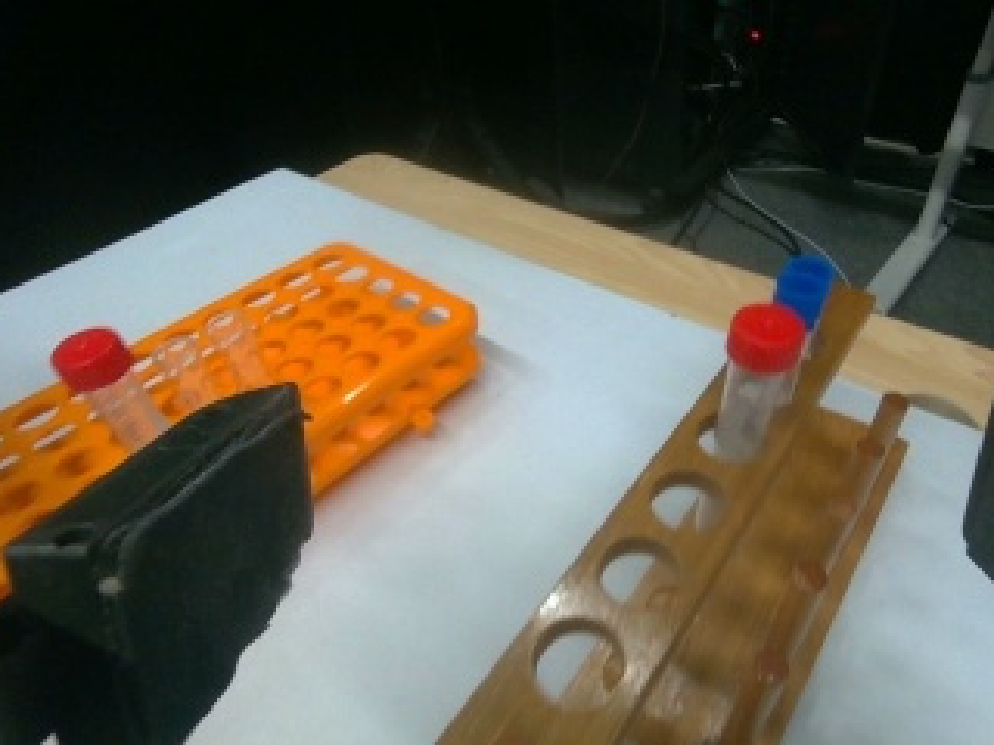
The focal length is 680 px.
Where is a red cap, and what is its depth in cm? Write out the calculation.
Pixel: (91, 358)
Edges: (78, 332), (104, 385)
Span in the image = √((104 − 78)² + (385 − 332)²) = 59 px
Real span ≈ 2.0 cm
Depth = focal length × real span / span in the image = 680 × 2.0 / 59 = 23.1 cm
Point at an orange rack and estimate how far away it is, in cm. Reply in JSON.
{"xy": [364, 333], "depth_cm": 33.2}
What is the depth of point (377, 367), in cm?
31.3
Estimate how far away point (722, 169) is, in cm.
188.1
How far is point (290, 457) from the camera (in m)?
0.081
